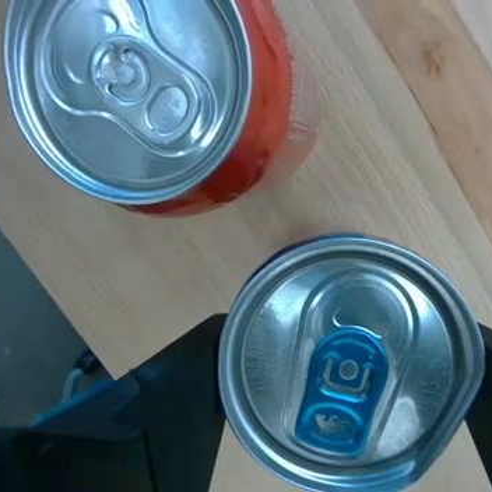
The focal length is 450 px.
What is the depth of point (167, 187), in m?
0.097
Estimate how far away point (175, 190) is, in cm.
9.7
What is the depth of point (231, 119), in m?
0.092
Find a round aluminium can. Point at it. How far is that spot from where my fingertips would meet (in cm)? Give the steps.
Where the fingertips would meet: at (342, 335), depth ≈ 11.0 cm
Round aluminium can: at (350, 351), depth ≈ 8.6 cm
Forward = object depth − fingertip depth = 8.6 − 11.0 = -2.4 cm
Right of the fingertips ≈ -0.1 cm
Down from the fingertips ≈ -0.1 cm
Distance = √(forward² + right² + down²) = √((-2.4)² + (-0.1)² + (-0.1)²) = 2.4 cm
